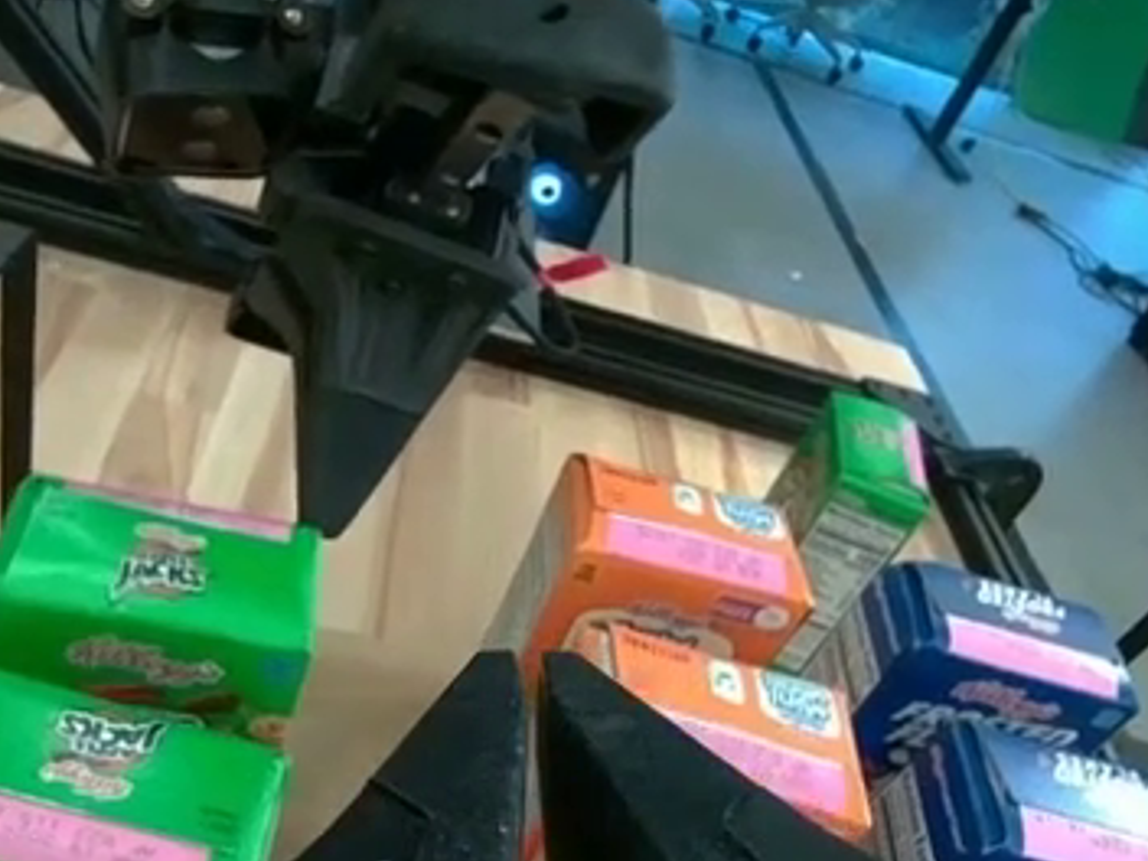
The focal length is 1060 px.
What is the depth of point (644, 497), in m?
0.307
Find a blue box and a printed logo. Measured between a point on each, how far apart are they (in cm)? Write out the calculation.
Blue box: at (1028, 826), depth ≈ 25.5 cm
Printed logo: at (167, 562), depth ≈ 24.2 cm
Difference in the image plane ≈ 21.4 cm
Depth difference = 25.5 - 24.2 = 1.3 cm
Distance = sqrt(difference in the image plane^2 + depth difference^2) = sqrt(21.4^2 + 1.3^2) = 21.4 cm
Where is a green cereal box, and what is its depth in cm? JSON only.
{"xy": [66, 810], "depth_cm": 19.3}
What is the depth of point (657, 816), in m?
0.071
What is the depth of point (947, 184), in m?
4.227
